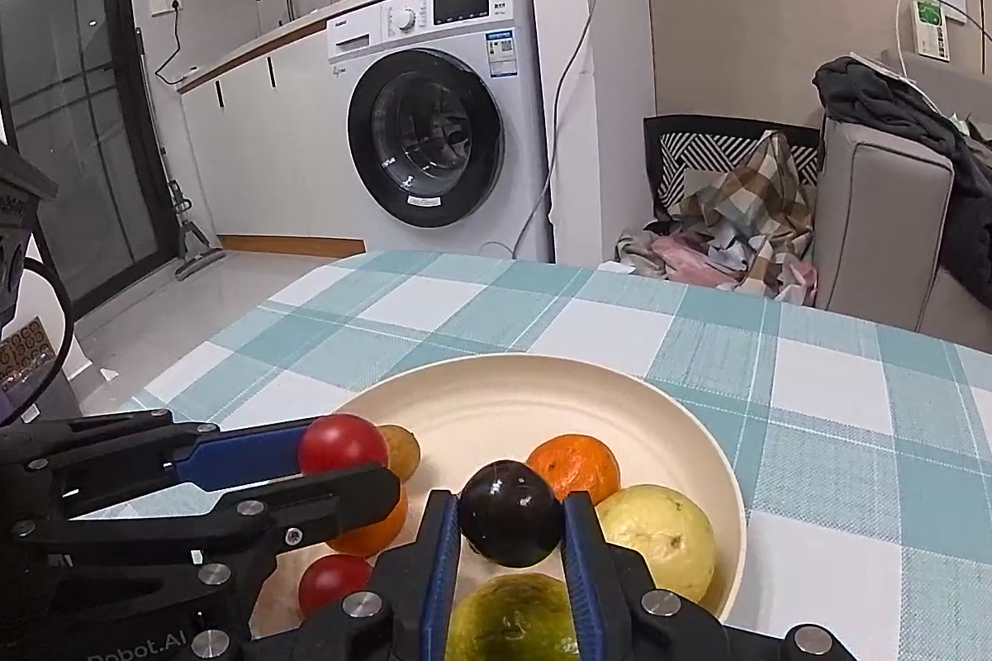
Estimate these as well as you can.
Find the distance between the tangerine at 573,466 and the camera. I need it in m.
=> 0.181 m, roughly.
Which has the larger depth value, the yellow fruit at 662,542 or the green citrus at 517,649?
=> It would be the yellow fruit.
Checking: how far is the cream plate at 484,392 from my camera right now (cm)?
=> 26.5 cm from the camera.
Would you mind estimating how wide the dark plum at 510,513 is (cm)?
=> Roughly 2.3 cm.
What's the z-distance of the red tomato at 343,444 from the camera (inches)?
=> I'd estimate 5.9 in.
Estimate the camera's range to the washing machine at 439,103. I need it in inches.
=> Roughly 50.8 in from the viewpoint.
